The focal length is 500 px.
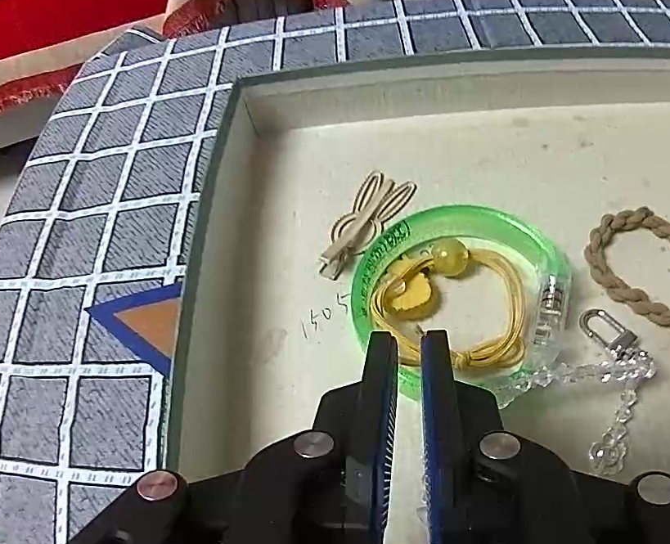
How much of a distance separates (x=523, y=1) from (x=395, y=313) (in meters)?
0.253

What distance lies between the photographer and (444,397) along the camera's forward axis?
0.312ft

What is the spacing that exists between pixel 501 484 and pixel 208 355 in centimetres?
11.4

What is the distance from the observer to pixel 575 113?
0.224 meters

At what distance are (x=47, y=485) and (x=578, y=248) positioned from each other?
229 millimetres

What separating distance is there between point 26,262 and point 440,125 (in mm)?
219

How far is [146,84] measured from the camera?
0.295 m

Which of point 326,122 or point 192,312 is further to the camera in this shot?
point 326,122

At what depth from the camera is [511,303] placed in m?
0.166

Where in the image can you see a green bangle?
(537, 243)

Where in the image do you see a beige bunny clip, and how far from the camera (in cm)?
(366,218), 20.2 cm

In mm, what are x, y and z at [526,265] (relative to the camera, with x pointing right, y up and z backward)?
(68, 2, -171)

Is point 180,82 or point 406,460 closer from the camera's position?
point 406,460

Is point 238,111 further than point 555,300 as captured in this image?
Yes

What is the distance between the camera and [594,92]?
0.220m

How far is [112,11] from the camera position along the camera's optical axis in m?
0.755

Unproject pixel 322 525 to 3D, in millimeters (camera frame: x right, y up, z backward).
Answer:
(-3, -40, -73)

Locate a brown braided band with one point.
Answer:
[656, 267]

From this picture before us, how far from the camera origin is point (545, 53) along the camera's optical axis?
0.208 m

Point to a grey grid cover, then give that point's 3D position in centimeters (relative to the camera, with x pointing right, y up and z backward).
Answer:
(96, 182), at (-13.2, 4.5, -25.1)

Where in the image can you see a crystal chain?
(628, 369)

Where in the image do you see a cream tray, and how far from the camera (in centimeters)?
(570, 116), 22.4 centimeters

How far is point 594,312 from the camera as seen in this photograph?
0.163m
